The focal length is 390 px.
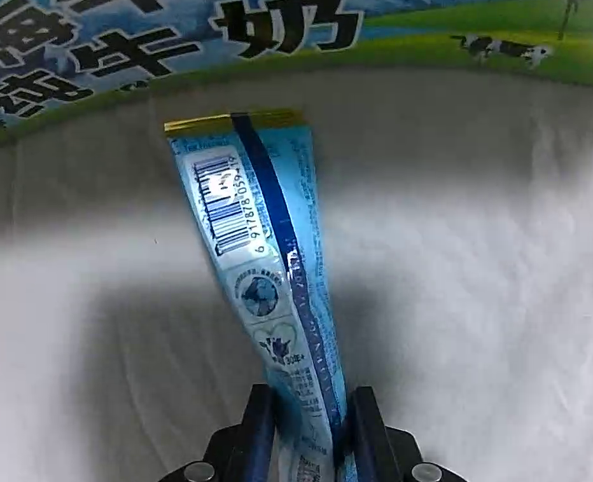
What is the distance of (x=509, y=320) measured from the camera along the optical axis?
0.325 feet

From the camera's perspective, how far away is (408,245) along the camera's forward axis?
10.8 centimetres

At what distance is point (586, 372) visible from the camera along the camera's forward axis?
0.09m

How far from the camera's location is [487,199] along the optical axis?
0.11m

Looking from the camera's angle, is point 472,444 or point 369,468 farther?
point 472,444

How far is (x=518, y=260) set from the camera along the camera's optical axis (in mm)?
101

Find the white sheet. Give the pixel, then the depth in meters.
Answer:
(537,280), 0.099 meters

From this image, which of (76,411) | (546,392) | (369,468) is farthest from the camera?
(76,411)

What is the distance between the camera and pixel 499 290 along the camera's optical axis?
0.10 meters

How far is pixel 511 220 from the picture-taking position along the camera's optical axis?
103mm

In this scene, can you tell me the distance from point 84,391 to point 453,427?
0.12 meters

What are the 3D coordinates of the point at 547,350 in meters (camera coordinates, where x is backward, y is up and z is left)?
(-0.096, -0.030, -0.075)

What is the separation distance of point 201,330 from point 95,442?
61 mm

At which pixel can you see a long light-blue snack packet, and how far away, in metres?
[276,280], 0.096 metres

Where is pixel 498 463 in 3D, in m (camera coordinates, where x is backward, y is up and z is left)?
(-0.096, -0.067, -0.063)

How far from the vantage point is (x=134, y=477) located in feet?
0.37

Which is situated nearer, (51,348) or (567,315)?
(567,315)

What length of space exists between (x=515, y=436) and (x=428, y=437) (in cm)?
2.9

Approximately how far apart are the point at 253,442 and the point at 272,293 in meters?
0.04
